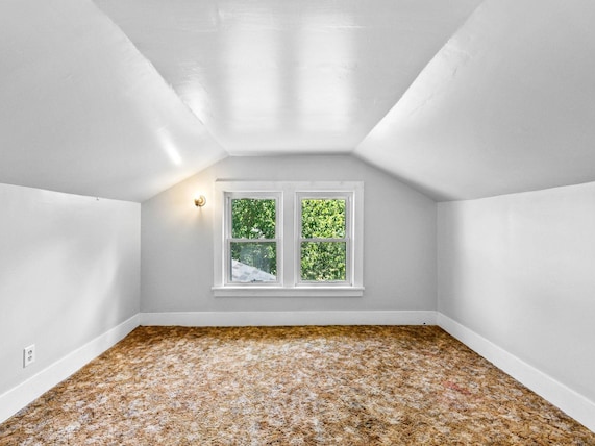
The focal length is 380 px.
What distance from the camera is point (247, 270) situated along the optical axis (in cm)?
470

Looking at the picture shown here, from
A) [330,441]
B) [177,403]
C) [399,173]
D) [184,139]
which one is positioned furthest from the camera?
[399,173]

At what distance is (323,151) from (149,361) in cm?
280

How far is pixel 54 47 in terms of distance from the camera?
4.83ft

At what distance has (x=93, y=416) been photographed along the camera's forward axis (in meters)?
2.47

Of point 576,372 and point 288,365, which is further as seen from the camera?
point 288,365

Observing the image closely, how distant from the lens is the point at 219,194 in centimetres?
452

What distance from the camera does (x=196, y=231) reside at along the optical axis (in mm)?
4529

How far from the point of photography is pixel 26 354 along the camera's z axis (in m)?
2.58

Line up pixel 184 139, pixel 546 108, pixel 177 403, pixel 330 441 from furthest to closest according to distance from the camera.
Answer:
pixel 184 139 → pixel 177 403 → pixel 330 441 → pixel 546 108

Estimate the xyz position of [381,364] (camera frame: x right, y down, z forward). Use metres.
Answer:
(0.75, 1.26, 3.38)

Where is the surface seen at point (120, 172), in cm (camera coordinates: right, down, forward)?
(-151, -43, 317)

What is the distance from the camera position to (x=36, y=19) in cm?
130

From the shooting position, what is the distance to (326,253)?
4746 mm

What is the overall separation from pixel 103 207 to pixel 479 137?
3317 mm

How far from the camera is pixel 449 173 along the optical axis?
11.0 feet

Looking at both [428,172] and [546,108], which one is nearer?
[546,108]

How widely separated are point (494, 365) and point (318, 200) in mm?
2539

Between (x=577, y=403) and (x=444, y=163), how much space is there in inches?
74.2

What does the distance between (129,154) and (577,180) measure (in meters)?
3.11

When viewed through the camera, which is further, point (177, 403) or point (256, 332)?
point (256, 332)

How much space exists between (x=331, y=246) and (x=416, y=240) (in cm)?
102

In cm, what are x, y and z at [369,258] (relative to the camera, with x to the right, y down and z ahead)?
(87, 44, 459)
